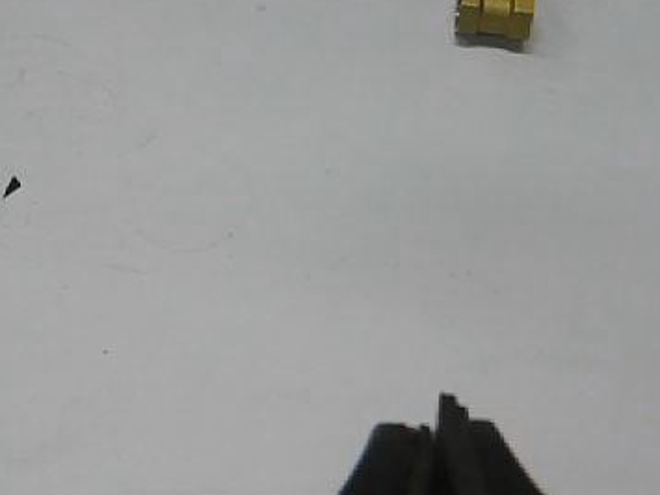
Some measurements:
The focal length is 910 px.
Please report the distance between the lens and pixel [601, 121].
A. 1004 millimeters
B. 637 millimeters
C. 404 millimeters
C

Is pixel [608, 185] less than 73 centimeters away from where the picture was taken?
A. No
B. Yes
B

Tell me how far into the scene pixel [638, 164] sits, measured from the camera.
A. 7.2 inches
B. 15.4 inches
B

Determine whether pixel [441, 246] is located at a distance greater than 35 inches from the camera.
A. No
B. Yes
A

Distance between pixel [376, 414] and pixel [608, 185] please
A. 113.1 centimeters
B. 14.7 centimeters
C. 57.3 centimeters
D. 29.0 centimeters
B

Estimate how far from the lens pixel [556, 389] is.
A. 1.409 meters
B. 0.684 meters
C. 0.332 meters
C

